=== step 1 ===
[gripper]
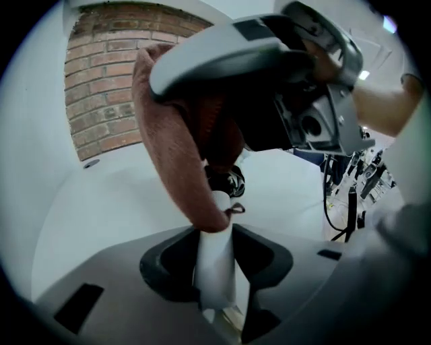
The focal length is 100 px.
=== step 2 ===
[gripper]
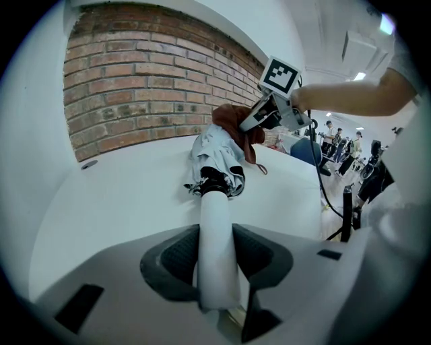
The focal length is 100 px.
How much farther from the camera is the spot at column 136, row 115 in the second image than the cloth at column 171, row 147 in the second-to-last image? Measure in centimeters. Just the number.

27.0

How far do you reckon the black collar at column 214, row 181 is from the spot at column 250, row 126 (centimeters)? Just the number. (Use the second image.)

19.4

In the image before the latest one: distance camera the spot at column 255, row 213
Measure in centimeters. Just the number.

14.4

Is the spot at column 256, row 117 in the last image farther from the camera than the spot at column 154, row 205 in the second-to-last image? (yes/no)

Yes

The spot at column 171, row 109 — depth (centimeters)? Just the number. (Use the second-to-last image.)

6.2

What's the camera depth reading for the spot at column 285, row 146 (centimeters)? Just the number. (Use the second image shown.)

161.3

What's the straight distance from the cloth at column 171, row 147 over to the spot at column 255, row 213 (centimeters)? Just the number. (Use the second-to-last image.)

14.4

